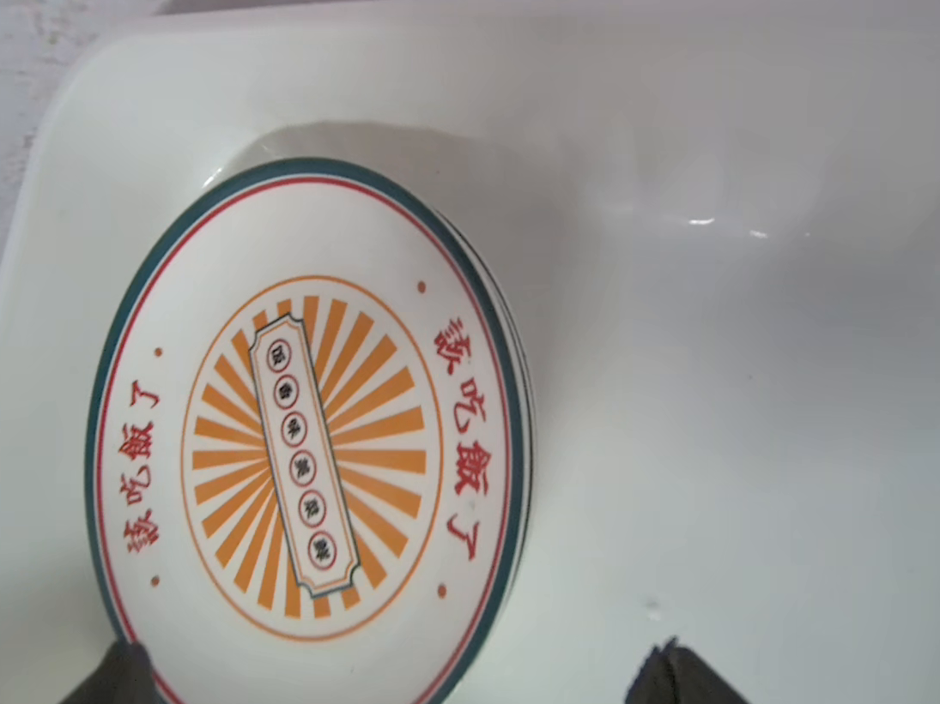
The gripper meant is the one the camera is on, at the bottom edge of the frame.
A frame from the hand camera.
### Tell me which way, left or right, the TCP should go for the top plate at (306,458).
left

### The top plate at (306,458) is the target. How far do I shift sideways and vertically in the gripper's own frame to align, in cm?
left: 3.3 cm and down: 2.2 cm

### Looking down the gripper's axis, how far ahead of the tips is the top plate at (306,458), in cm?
9.0 cm

